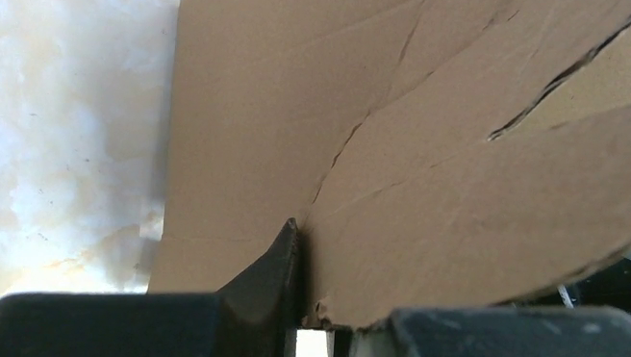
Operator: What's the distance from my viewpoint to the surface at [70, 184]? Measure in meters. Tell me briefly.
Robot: Seen from the camera, the surface at [70, 184] lies at a depth of 0.187 m.
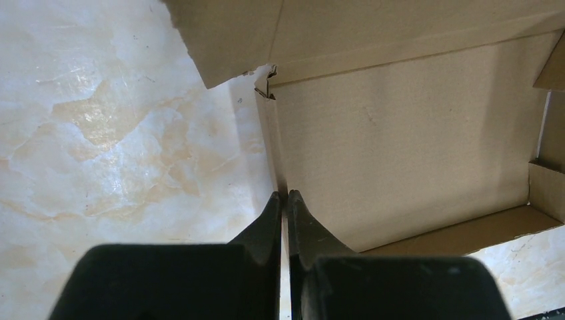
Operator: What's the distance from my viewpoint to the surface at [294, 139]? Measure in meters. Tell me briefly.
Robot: Seen from the camera, the surface at [294, 139] lies at a depth of 0.165 m.
